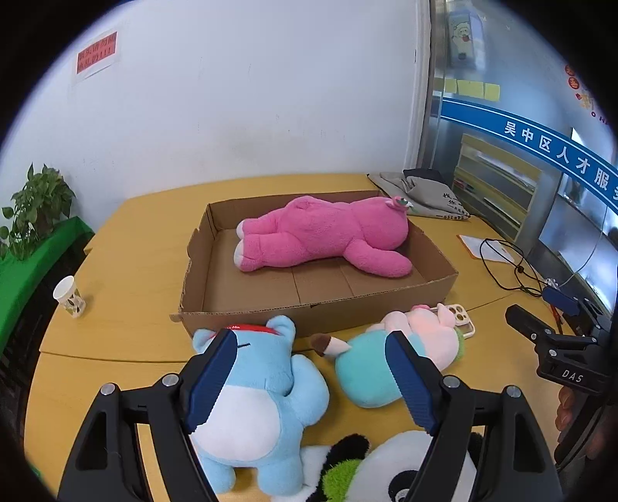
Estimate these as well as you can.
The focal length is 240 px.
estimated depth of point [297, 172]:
87 cm
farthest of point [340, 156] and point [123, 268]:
point [340, 156]
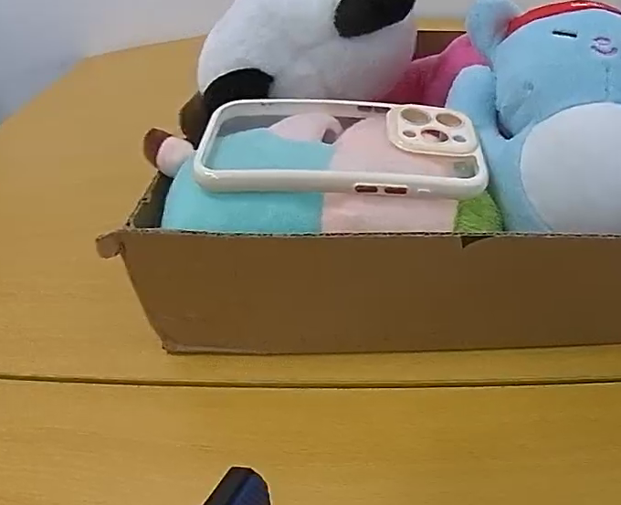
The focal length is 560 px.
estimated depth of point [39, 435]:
28 cm
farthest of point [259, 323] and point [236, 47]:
point [236, 47]
